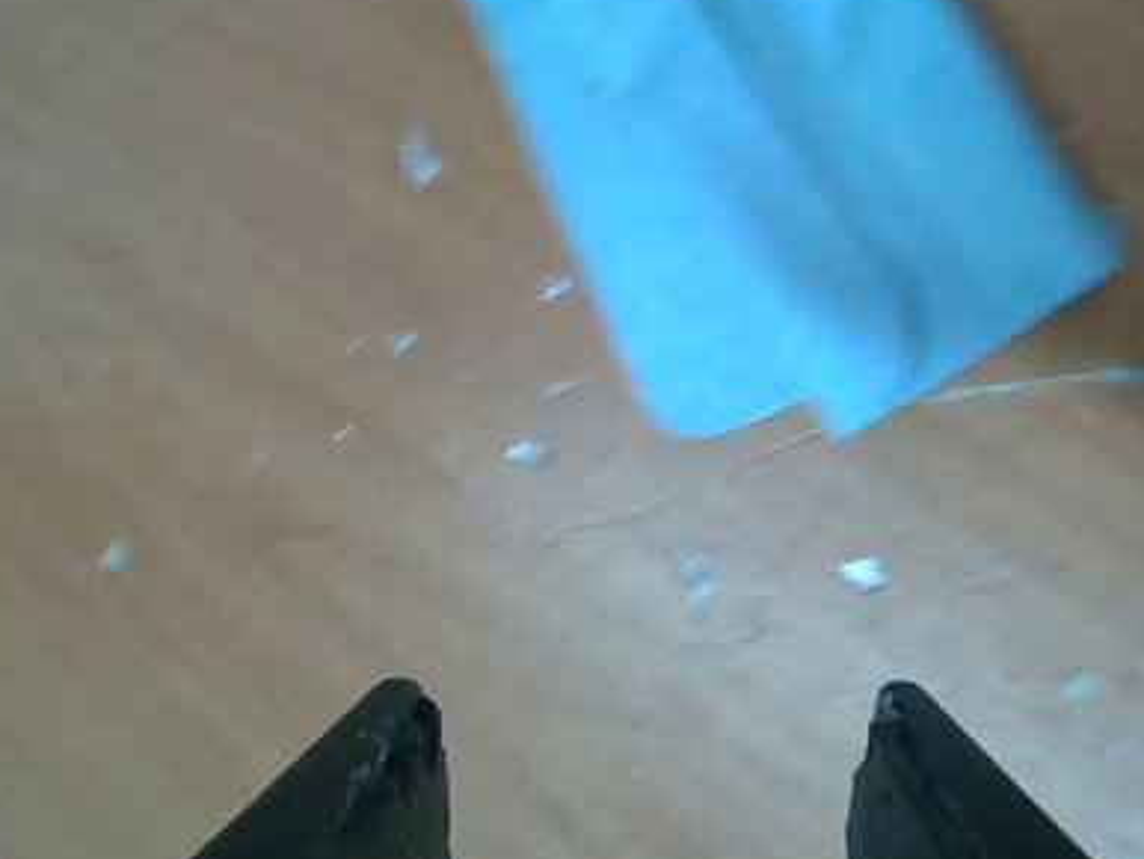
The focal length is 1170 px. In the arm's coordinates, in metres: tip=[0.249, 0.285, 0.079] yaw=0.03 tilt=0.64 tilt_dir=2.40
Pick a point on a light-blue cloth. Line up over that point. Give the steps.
Light-blue cloth: pixel (813, 194)
Where the gripper would land: (895, 540)
Offset right in the picture ≈ -0.010 m
Offset up in the picture ≈ 0.047 m
Picture right, in the arm's axes = (cos(yaw), sin(yaw)) = (cos(0.03), sin(0.03)) = (1.000, 0.030)
Picture up, in the arm's axes = (-sin(yaw), cos(yaw)) = (-0.030, 1.000)
Move = offset right × picture right + offset up × picture up = -0.010 × (1.000, 0.030) + 0.047 × (-0.030, 1.000) = (-0.011, 0.047) m
Target = tip + move = (0.249, 0.285) + (-0.011, 0.047) = (0.238, 0.332) m
Distance to move = √((-0.011)² + 0.047²) = 0.048 m
Already lined up (within 0.02 m)? 0.048 ≥ 0.02, so no
